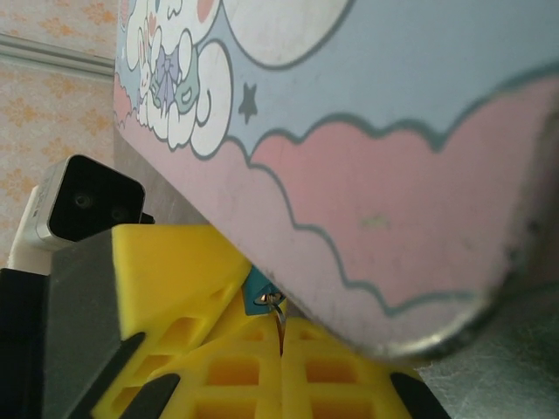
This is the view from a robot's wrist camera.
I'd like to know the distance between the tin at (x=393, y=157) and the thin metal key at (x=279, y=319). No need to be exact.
60 mm.

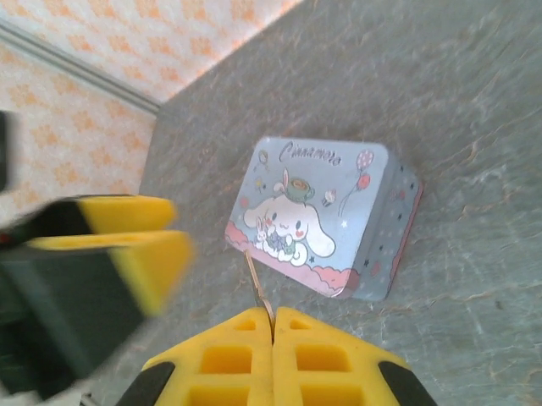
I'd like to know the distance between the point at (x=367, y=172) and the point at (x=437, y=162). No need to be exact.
87 mm.

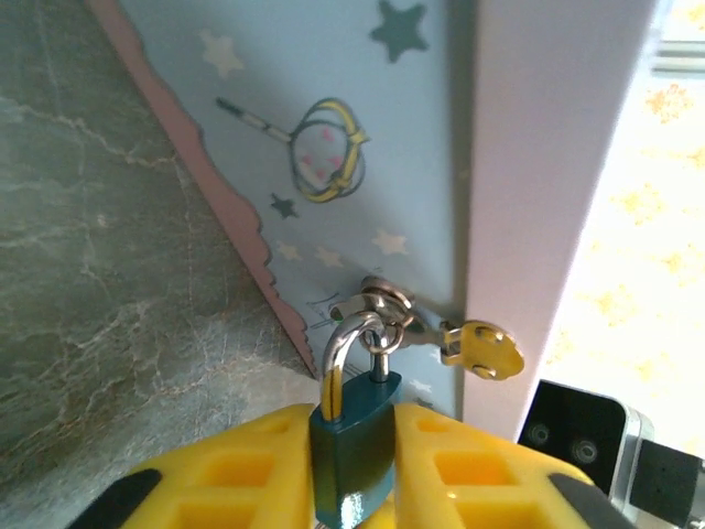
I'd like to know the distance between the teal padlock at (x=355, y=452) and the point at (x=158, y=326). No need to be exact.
49 mm.

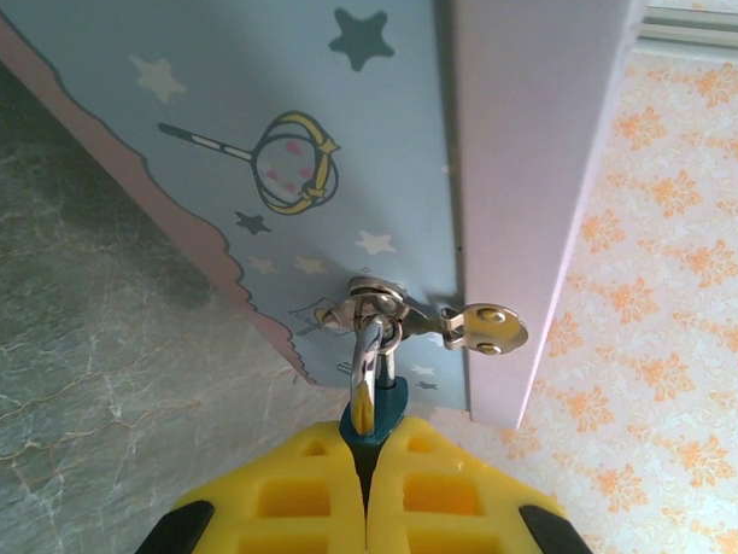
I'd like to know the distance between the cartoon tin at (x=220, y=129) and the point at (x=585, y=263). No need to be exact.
625 mm.

